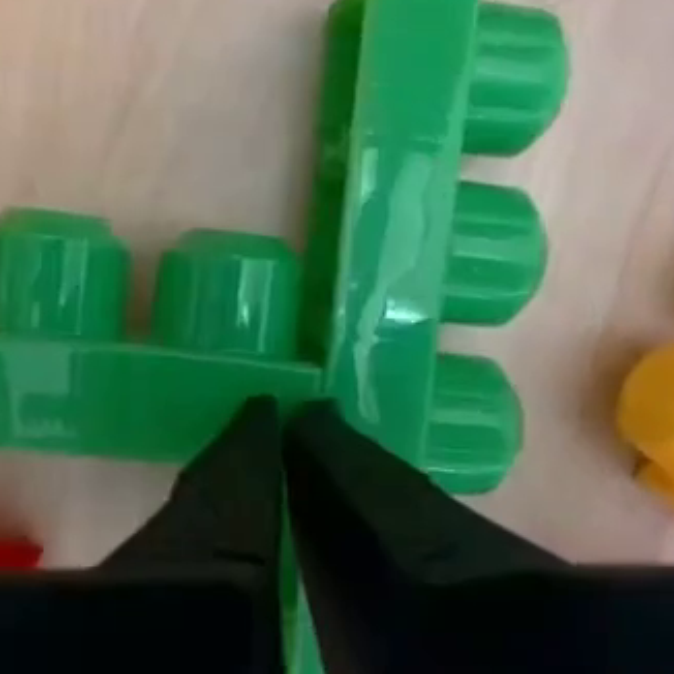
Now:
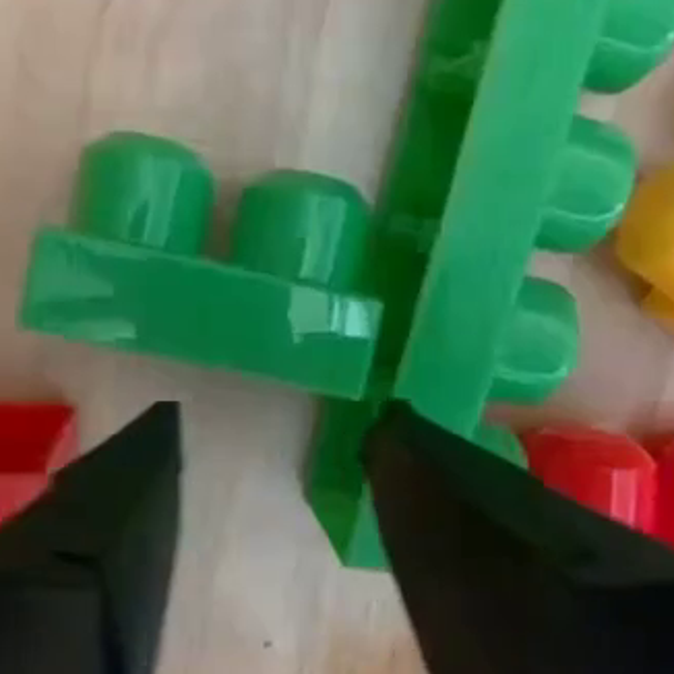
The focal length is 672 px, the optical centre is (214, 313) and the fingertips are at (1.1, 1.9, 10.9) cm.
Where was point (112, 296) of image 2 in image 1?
[20, 395]
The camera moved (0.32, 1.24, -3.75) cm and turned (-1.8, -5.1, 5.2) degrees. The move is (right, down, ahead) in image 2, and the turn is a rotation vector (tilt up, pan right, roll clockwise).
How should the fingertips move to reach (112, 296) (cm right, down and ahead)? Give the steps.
In image 1: (20, 395)
Lens distortion: small
With the camera's turn undone = (20, 395) rotated by (1.8, 5.1, -5.2) degrees = (91, 386)
Shift in y = 386 − 296 = 90 px
Pixels from centre = 386 − 313 = 73 px
Depth = (focal length × move down − pixels from centre × move ahead) / shift = (672 × 1.24 − 73 × (-3.75)) / 90 = (833.28 − (-273.75)) / 90 = 1107.03 / 90 = 12.3 cm
Right of the camera = (x − centre x) × depth / focal length = (112 − 214) × 12.3 / 672 = -1.9 cm
Down from the camera = (y − centre y) × depth / focal length = (296 − 313) × 12.3 / 672 = -0.3 cm
From the fingertips = (right, down, depth) − fingertips = (-1.9, -0.3, 12.3) − (1.1, 1.9, 10.9) = (-3.0, -2.2, 1.4) cm
Would the fingertips close on that exact spot? no
